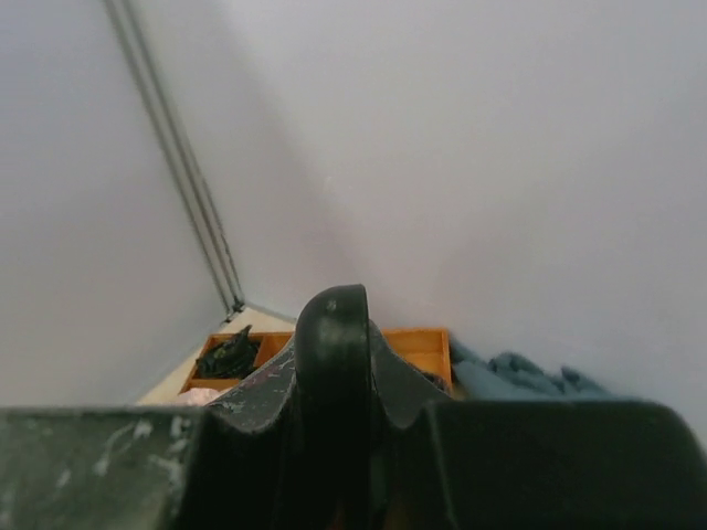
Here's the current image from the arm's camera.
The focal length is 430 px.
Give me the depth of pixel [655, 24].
about 30 centimeters
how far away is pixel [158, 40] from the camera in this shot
about 57 centimeters
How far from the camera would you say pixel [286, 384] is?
about 9 centimeters
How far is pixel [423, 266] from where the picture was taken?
about 55 centimeters
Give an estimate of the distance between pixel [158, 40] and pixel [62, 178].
about 22 centimeters
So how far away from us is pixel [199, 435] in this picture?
about 3 centimeters
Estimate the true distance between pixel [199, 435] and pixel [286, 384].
about 6 centimeters
